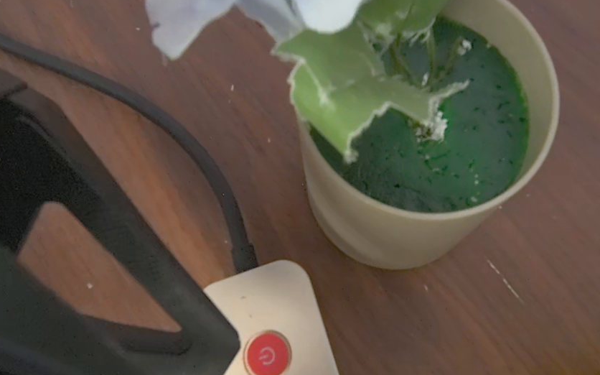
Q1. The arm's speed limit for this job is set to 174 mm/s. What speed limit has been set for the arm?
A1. 174 mm/s

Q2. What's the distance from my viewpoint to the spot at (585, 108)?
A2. 24.6 cm

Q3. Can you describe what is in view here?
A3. A beige pot holding an artificial-looking plant with green leaves and pale petals stands on a wooden surface. Near it is a light-coloured device with a red power button and a dark cable attached. Part of a black gripper shows at the left edge.

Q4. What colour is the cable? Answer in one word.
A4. Black

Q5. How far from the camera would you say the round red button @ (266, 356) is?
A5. 17.5 cm

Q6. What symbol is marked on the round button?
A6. A power symbol

